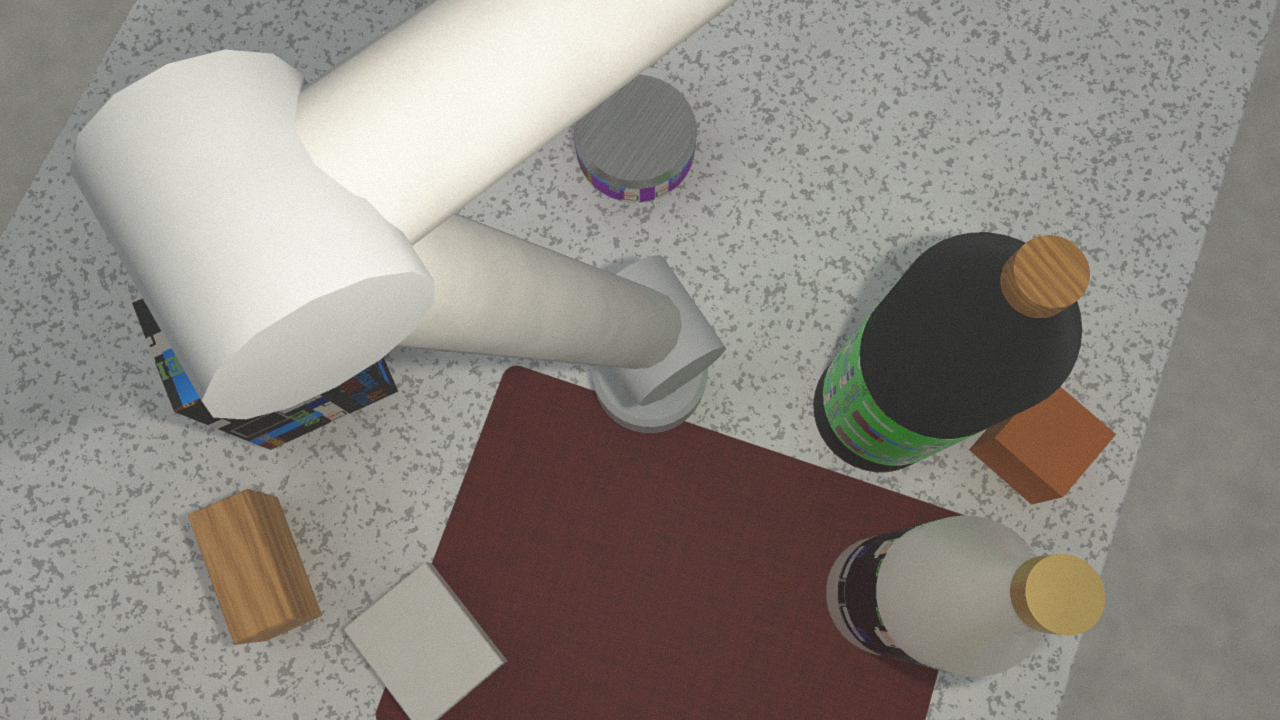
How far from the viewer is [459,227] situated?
31.2 cm

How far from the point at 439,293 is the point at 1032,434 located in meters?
0.48

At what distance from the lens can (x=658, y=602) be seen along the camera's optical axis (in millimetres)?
691

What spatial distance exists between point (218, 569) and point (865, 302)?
454mm

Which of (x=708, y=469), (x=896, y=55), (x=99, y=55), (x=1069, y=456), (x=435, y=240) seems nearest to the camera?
(x=435, y=240)

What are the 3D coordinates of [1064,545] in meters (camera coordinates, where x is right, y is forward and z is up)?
(0.281, 0.701, -0.123)

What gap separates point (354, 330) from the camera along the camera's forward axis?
243mm

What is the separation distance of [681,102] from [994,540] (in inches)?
15.06

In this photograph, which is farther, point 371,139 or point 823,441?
point 823,441

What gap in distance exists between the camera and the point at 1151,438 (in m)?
1.50

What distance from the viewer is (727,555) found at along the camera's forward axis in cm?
69.8

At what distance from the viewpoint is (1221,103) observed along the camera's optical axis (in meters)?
0.77

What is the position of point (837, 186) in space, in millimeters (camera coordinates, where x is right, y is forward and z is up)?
(141, 756, 124)

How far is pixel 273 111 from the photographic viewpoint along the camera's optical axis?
0.762 feet

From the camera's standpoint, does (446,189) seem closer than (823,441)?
Yes

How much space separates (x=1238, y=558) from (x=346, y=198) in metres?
1.55

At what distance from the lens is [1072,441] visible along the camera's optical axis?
0.66 metres

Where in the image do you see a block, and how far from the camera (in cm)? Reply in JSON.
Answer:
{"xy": [1044, 447], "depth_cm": 66.1}
